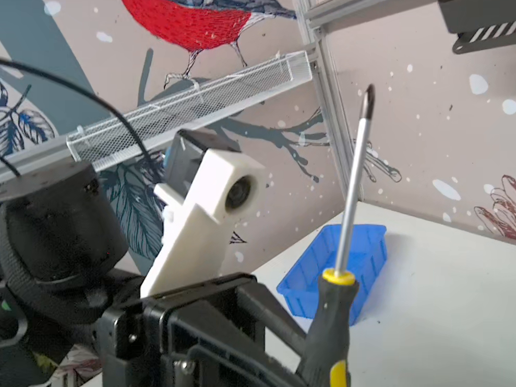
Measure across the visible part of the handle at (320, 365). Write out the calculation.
Physical span ~ 2.1 cm
Endpoints: (299, 364), (347, 368)
Apparent span = sqrt((347 - 299)**2 + (368 - 364)**2) = 48 px
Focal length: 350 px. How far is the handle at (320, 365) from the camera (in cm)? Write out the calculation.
Distance from the camera = focal length * physical span / apparent span = 350 * 2.1 / 48 = 15.3 cm
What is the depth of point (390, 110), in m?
0.741
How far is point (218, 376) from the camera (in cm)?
17.7
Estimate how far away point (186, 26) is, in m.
0.661
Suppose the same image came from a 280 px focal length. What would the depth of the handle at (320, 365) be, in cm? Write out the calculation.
Distance from the camera = focal length * physical span / apparent span = 280 * 2.1 / 48 = 12.2 cm
